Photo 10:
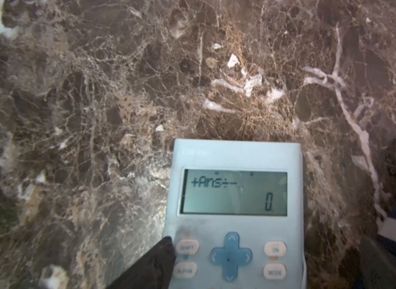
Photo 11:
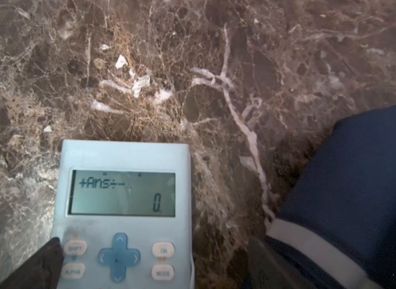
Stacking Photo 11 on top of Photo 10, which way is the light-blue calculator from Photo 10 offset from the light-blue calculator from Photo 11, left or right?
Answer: Right
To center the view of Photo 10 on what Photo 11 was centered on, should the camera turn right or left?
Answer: Right
